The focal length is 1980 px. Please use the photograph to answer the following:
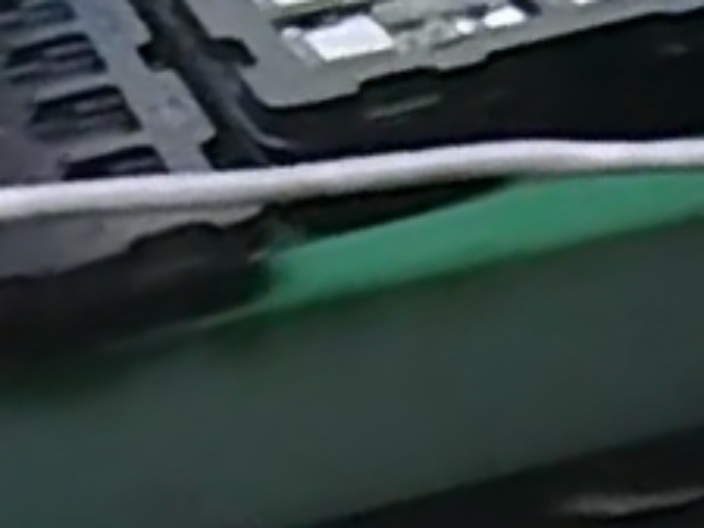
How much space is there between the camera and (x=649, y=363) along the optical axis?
3.313 ft

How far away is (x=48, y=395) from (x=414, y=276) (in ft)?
0.605

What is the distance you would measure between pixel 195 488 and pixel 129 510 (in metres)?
0.035

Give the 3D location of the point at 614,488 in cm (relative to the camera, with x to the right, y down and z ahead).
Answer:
(10.2, 8.7, 77.3)

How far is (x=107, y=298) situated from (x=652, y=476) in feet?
0.837

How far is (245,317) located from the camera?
94.5 cm

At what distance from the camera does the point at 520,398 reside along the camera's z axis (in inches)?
39.82

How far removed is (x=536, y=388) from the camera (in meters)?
1.011

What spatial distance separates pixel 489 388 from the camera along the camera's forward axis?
3.311 feet

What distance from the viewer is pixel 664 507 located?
0.766m

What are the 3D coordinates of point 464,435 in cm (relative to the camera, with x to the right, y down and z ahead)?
(5.7, 8.7, 100.9)

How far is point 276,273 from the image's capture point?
934 millimetres

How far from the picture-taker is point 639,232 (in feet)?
3.250

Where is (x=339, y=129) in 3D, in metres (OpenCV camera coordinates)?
(-0.006, -0.065, 0.952)

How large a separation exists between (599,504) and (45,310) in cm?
25.4

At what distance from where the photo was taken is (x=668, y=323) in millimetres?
1008
